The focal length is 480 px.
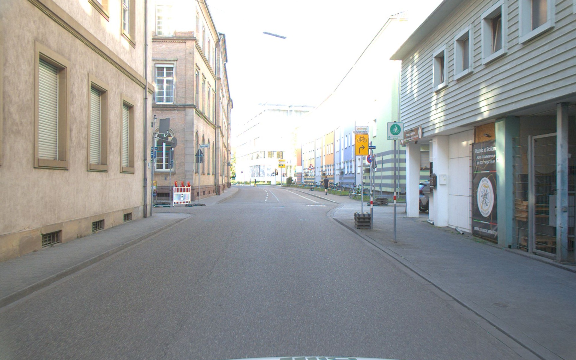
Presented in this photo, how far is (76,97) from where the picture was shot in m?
11.6

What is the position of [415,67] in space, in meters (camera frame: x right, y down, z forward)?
(4.68, -3.97, 18.38)

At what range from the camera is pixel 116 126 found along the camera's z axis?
14695 millimetres

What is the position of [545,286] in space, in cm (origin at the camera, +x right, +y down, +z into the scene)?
(407, 167, 780)

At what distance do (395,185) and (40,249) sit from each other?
89.7ft

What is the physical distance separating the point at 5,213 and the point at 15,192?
1.63 feet

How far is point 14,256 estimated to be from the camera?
28.4 ft

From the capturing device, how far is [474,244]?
12.4 metres

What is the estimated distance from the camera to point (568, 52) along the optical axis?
8.77 metres

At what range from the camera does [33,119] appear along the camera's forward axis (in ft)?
30.7

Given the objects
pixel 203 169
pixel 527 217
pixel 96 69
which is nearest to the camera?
pixel 527 217

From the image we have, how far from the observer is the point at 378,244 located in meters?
12.3

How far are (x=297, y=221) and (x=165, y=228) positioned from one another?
193 inches

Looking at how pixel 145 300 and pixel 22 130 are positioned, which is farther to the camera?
pixel 22 130

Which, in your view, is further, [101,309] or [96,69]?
[96,69]

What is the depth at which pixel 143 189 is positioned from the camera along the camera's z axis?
1807cm

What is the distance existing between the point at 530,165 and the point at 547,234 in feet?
5.76

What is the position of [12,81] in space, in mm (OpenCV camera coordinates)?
(-5012, -1623, 8659)

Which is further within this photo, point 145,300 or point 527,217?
point 527,217

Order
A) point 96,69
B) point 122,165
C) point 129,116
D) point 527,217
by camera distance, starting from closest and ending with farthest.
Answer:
1. point 527,217
2. point 96,69
3. point 122,165
4. point 129,116

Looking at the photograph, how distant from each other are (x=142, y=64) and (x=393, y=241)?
1128 cm

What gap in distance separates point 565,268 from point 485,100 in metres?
4.61

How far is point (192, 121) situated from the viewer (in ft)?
104
